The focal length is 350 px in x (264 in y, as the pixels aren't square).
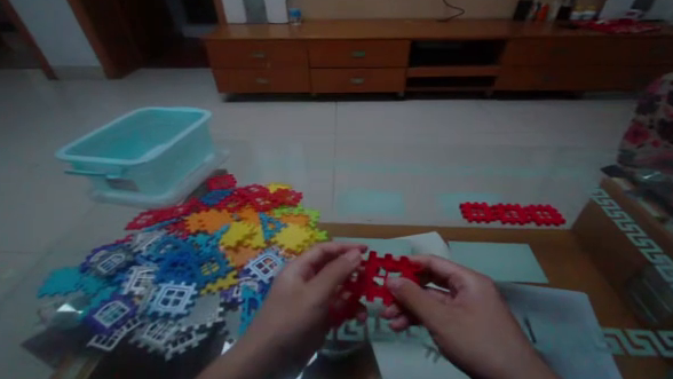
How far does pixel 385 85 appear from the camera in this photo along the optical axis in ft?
5.873

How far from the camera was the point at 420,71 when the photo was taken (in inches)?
68.77

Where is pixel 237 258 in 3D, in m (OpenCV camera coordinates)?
(-0.140, 0.124, 0.544)

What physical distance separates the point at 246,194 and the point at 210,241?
0.139m

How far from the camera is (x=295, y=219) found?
2.003 ft

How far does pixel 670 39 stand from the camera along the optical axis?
1.636m

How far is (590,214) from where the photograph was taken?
926mm

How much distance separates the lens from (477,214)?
0.618 metres

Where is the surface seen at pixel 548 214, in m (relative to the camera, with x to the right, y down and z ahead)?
(0.364, 0.053, 0.619)

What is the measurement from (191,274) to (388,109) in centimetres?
162.4

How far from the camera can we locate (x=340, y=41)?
159.6 centimetres

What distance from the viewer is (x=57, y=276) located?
55.9cm

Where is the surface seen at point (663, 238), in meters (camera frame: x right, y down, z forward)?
(0.598, 0.114, 0.663)

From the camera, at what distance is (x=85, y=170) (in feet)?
1.991
